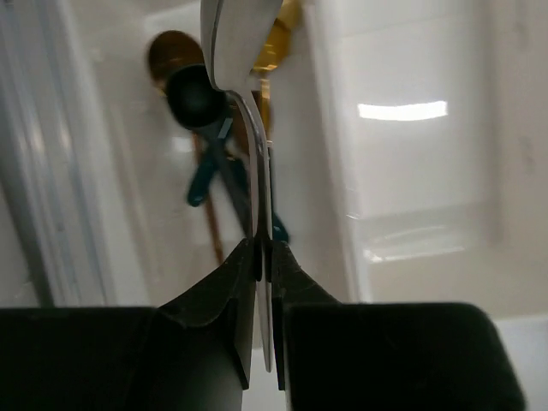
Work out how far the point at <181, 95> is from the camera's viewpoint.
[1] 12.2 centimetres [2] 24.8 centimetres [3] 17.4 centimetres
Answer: [2] 24.8 centimetres
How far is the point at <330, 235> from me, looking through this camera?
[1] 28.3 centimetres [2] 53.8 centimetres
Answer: [1] 28.3 centimetres
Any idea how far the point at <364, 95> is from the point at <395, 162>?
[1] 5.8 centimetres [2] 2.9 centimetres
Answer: [1] 5.8 centimetres
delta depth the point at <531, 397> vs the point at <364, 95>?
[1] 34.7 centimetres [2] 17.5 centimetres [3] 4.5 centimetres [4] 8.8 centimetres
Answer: [3] 4.5 centimetres
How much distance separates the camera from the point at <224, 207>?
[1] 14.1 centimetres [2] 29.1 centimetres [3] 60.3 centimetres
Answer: [2] 29.1 centimetres
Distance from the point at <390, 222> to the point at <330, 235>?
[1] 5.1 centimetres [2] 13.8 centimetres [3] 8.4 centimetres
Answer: [1] 5.1 centimetres
